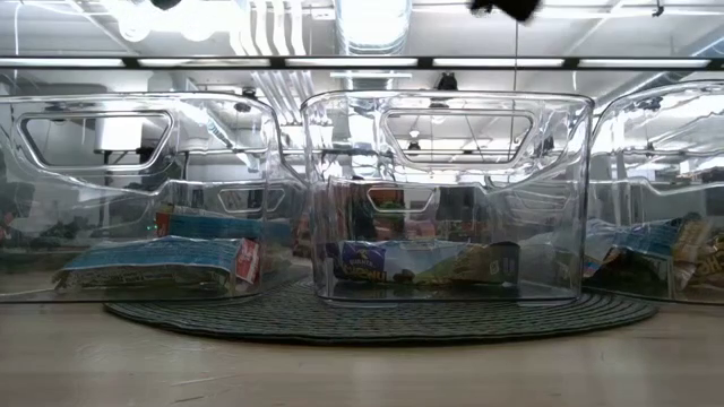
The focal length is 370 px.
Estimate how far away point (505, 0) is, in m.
0.388
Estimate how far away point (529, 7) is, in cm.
36.6
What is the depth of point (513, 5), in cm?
38.7
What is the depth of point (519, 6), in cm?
38.8
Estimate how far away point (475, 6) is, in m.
0.313
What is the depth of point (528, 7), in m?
0.367
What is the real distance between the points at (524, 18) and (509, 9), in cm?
1.8
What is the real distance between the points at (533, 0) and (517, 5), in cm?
3.3
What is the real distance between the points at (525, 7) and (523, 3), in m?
0.005
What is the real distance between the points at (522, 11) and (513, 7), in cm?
1.1
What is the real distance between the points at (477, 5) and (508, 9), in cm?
9.9
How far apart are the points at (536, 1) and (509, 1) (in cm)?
3.3
